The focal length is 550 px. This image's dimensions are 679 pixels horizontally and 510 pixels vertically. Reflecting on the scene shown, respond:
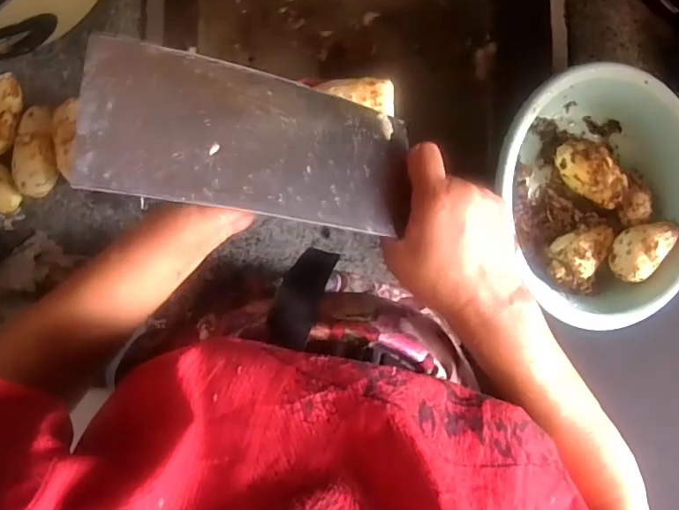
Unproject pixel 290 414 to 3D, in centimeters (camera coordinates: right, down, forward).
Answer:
(-2.4, 7.6, 25.1)

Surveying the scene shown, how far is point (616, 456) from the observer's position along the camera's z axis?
0.349m

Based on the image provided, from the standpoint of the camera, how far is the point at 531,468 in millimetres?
287

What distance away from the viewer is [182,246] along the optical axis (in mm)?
338

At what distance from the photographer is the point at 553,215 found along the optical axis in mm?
607

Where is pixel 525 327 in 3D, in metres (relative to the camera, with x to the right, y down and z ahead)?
(0.126, 0.047, 0.349)

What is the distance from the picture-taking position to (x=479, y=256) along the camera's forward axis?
347 mm

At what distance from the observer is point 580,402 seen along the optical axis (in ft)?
1.164

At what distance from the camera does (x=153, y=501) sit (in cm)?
18.8

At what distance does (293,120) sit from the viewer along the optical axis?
32.2cm

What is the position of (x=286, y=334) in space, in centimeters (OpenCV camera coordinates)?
(-3.4, 5.0, 34.2)

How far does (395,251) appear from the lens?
354mm
